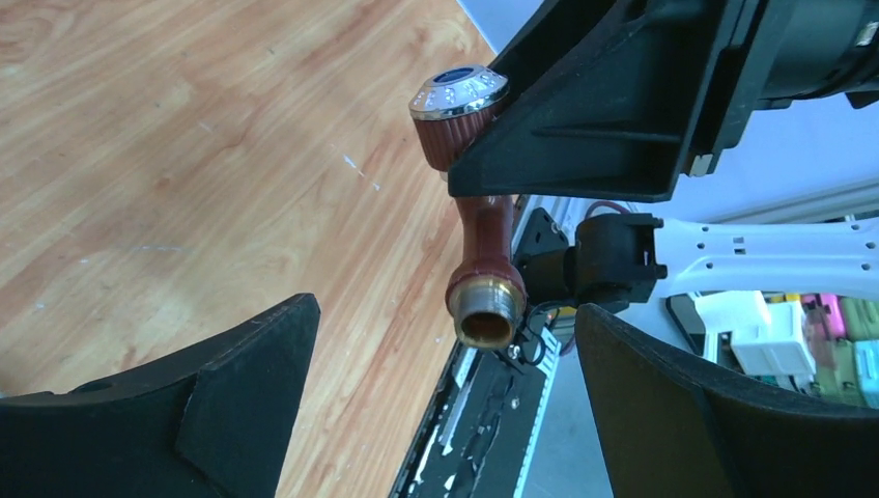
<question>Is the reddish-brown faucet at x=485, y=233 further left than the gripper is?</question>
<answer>No.</answer>
